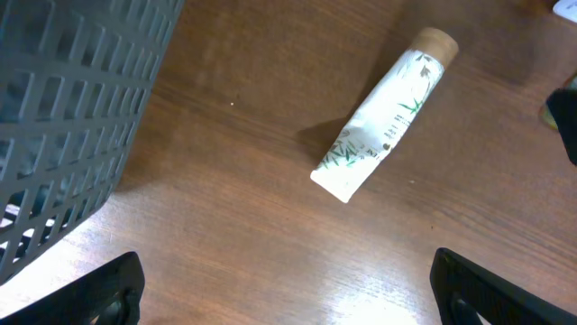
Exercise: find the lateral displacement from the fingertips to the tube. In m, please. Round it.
0.10 metres right
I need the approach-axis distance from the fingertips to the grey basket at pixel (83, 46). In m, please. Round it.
0.12 metres
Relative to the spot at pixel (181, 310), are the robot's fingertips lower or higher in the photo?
higher
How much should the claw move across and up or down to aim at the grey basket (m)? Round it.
0.13 metres left and 0.06 metres up
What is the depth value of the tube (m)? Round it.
0.34 metres
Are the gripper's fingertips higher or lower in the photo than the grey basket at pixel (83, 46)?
lower
